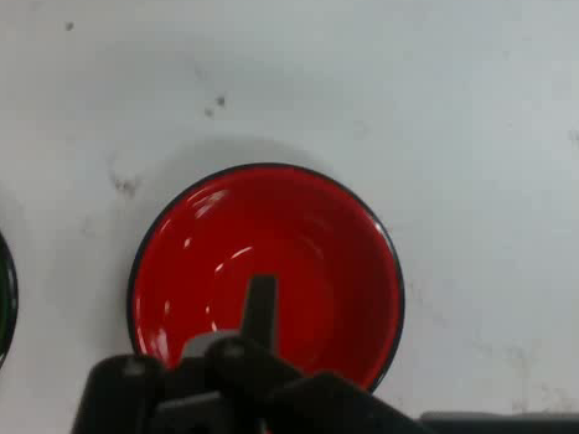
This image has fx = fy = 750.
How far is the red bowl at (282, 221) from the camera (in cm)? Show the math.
True size ≈ 15.0 cm
Edge pixels: (136, 255), (402, 285)
Size in the image = √((402 − 136)² + (285 − 255)²) = 268 px
Depth = focal length × true size ÷ size in the image = 750 × 15.0 ÷ 268 = 42.0 cm
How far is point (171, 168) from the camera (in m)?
0.491
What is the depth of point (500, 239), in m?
0.480
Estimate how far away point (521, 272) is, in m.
0.475
